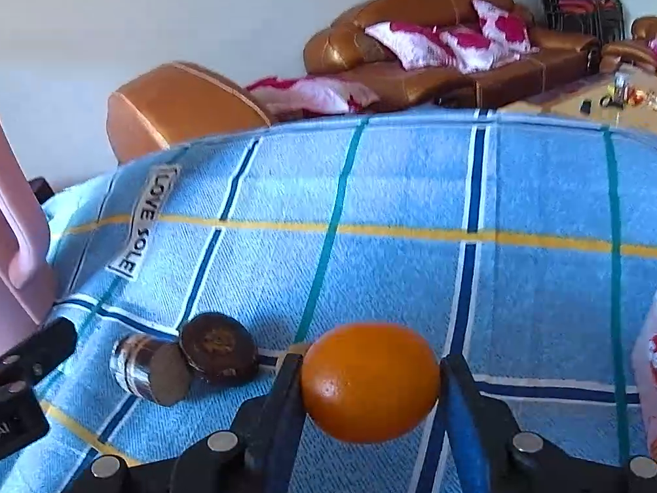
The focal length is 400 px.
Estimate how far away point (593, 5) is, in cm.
253.5
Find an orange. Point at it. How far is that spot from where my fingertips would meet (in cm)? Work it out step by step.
Where the fingertips would meet: at (374, 371), depth ≈ 12.9 cm
Orange: at (367, 377), depth ≈ 10.2 cm
Forward = object depth − fingertip depth = 10.2 − 12.9 = -2.7 cm
Right of the fingertips ≈ -0.2 cm
Down from the fingertips ≈ -0.6 cm
Total distance = √(forward² + right² + down²) = √((-2.7)² + (-0.2)² + (-0.6)²) = 2.8 cm
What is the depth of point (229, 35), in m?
1.876
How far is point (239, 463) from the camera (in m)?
0.074
